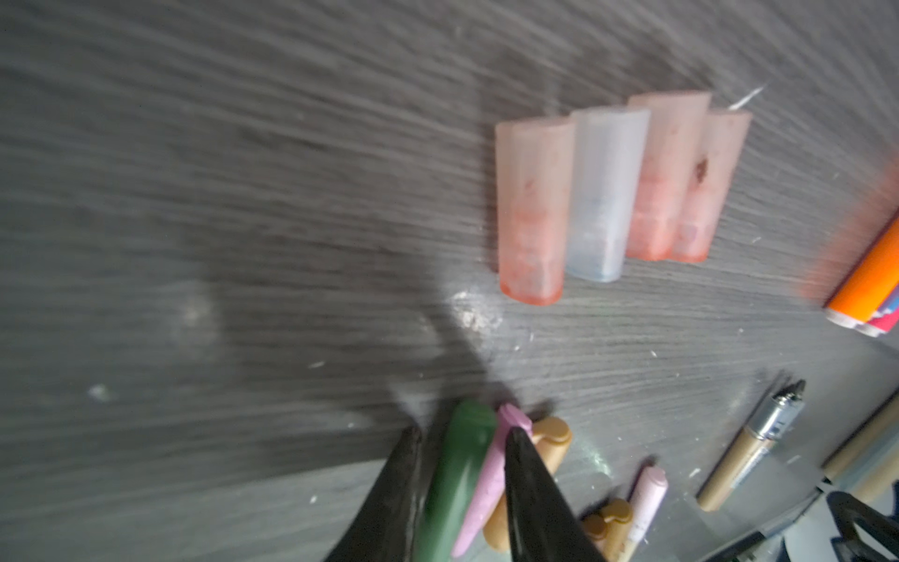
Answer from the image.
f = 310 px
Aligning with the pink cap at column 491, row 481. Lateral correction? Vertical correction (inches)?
0.4 in to the right and 0.6 in down.
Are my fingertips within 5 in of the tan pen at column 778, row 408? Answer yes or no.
No.
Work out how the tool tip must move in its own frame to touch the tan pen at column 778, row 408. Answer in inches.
8.4 in to the right, 3.3 in down and 3.3 in forward.
